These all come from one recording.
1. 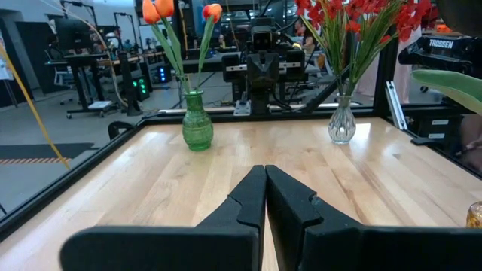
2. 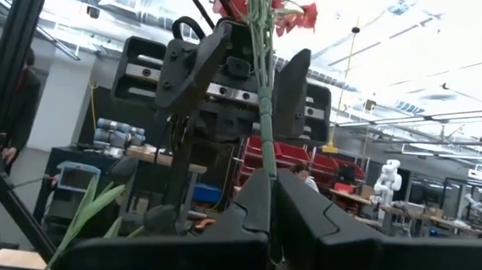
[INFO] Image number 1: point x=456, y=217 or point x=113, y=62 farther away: point x=113, y=62
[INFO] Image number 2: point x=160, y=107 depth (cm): 19.7
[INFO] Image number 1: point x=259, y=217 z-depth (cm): 6.3
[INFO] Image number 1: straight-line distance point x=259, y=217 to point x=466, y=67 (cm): 89.4
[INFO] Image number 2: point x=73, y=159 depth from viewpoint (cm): 240.8
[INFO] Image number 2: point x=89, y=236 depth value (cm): 253.4
